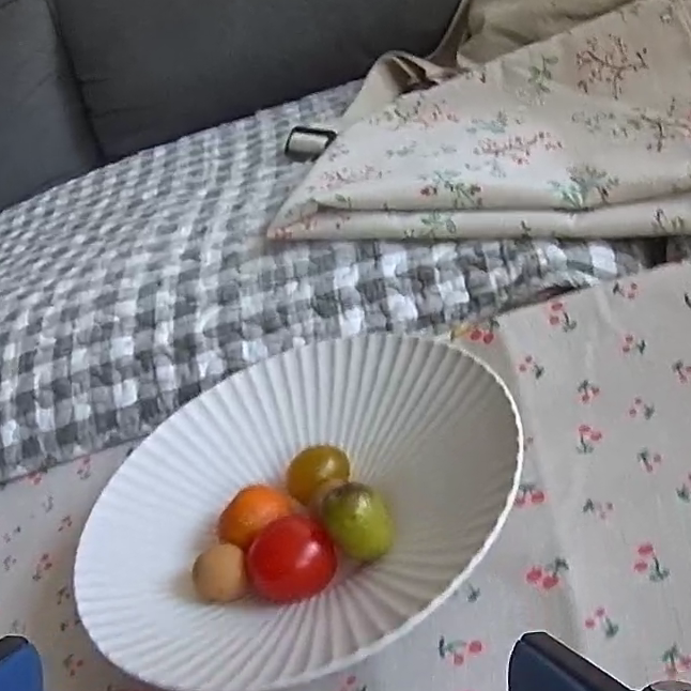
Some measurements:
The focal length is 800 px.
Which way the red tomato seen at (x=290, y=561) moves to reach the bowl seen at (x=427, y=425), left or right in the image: right.
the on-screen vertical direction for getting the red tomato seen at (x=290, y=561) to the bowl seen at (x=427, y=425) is up
